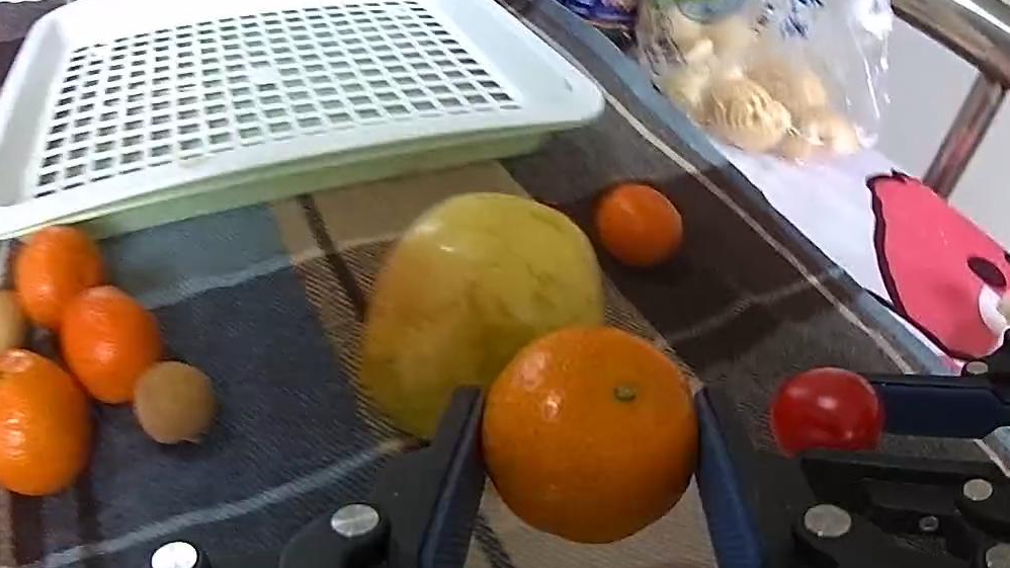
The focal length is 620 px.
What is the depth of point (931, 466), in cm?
12.3
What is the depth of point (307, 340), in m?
0.206
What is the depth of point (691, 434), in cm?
10.7
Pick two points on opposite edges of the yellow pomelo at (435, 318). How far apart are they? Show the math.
Physical size ≈ 7.5 cm
Edge pixels: (359, 369), (576, 226)
Size in the image = √((576 - 359)² + (369 - 226)²) = 260 px
